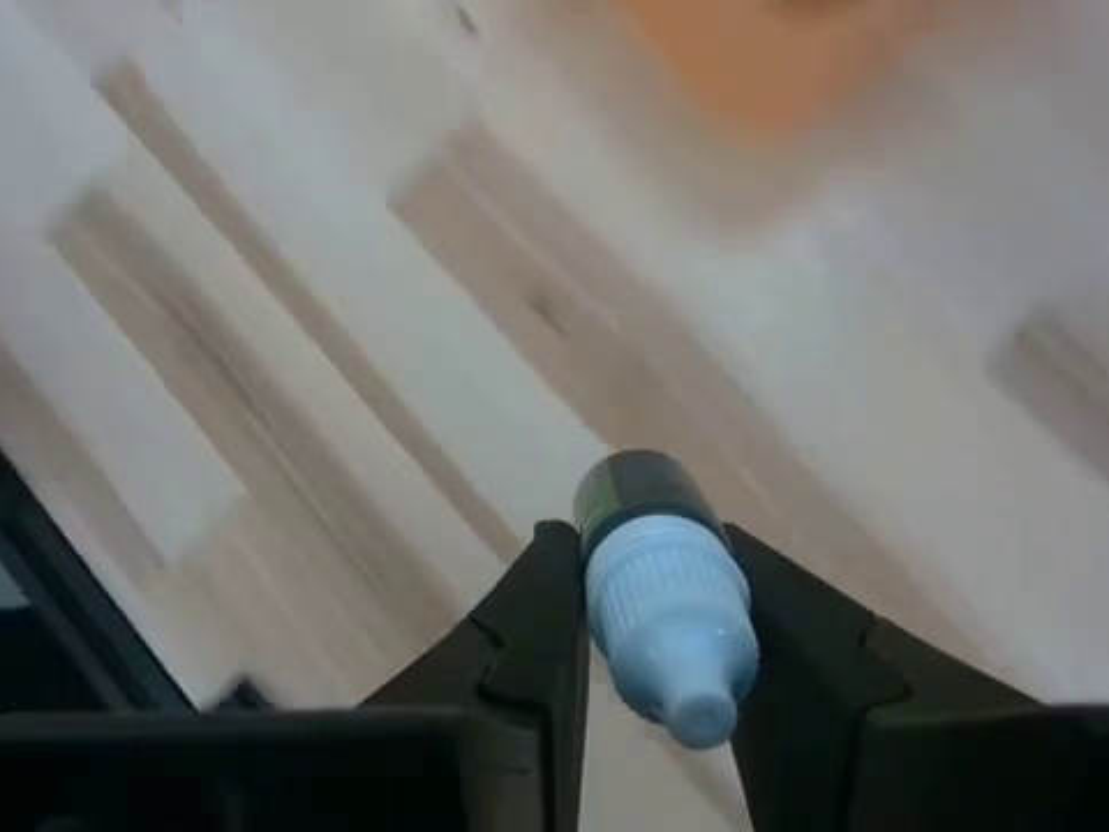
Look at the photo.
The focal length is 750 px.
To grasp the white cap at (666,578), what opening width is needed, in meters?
0.016 m.
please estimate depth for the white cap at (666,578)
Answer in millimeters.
80 mm.
